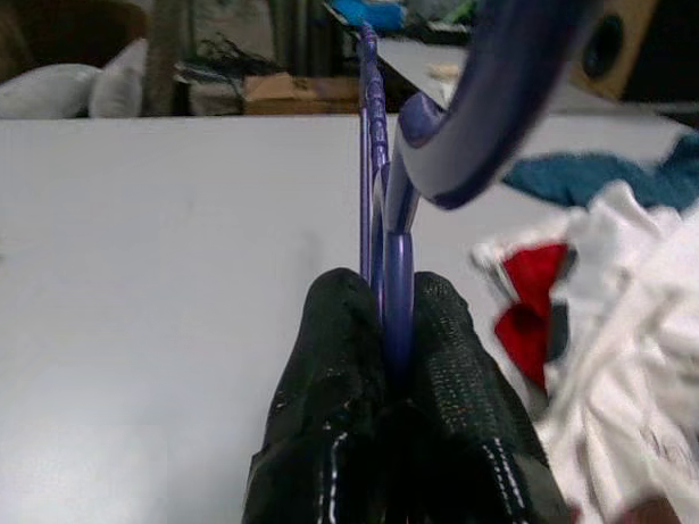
(1) Determine the distance from pixel (363, 309) to pixel (275, 254).
(A) 30.9 cm (B) 19.4 cm
Solution: (A)
(2) Distance of pixel (173, 288) from the lens?
(A) 19.3 cm (B) 33.0 cm
Solution: (B)
(3) From the camera, how far is pixel (275, 254)?
(A) 20.4 cm (B) 37.7 cm
Solution: (B)
(4) For pixel (218, 332) and pixel (363, 309), which is farther from the camera?
(A) pixel (363, 309) (B) pixel (218, 332)
Solution: (B)
